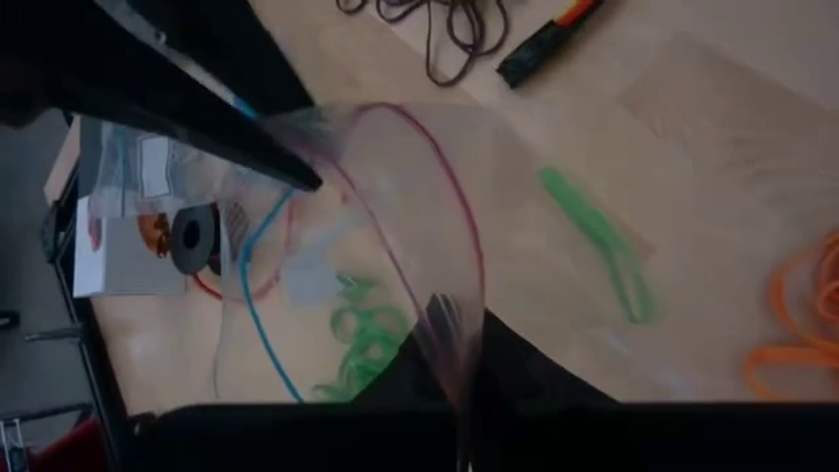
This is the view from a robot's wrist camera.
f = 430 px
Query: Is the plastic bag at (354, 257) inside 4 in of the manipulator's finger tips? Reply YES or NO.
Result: NO.
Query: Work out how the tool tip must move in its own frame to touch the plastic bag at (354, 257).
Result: 2.3 in left, 2.3 in down and 7.2 in forward.
